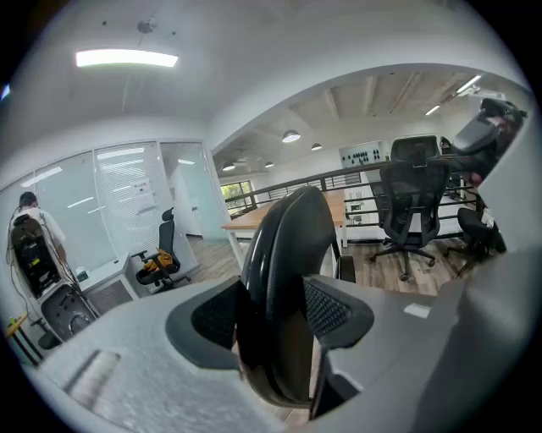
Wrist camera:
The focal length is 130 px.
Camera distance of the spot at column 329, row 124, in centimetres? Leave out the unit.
554.1
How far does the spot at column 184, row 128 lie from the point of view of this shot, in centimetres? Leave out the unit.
208.2
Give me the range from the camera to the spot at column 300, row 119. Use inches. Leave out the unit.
190.6
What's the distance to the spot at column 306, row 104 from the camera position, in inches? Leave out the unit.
150.0
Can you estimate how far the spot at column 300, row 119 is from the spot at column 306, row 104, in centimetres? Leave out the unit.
103.5
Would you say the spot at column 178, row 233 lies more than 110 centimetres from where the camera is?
yep
